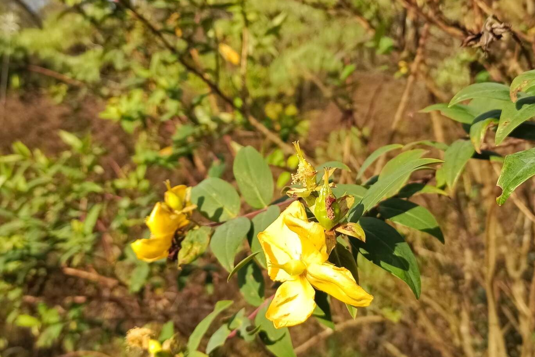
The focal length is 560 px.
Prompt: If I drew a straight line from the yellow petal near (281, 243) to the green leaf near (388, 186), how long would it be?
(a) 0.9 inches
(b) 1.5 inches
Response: b

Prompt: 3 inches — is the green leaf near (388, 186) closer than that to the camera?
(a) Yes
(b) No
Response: b

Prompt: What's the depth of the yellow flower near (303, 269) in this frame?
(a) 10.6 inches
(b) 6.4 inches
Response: b

